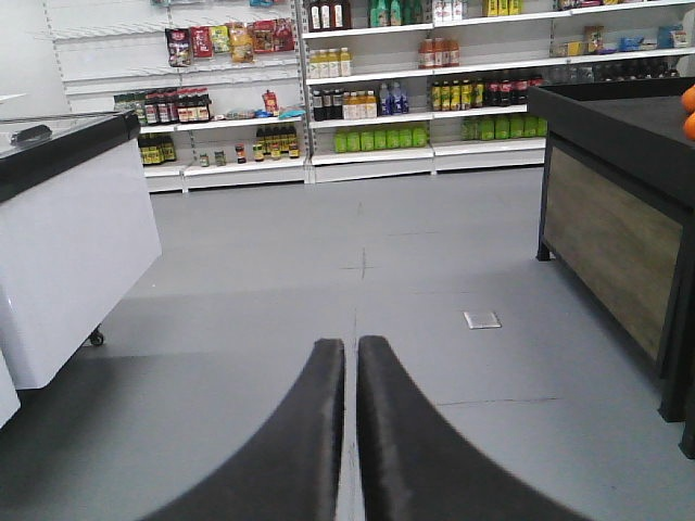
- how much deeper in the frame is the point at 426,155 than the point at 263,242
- 95cm
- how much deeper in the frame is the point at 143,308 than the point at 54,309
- 100cm
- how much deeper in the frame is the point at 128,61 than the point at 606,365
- 240cm
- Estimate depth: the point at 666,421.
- 142cm
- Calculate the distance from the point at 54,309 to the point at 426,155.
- 298cm
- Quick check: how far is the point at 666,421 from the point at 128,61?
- 405cm
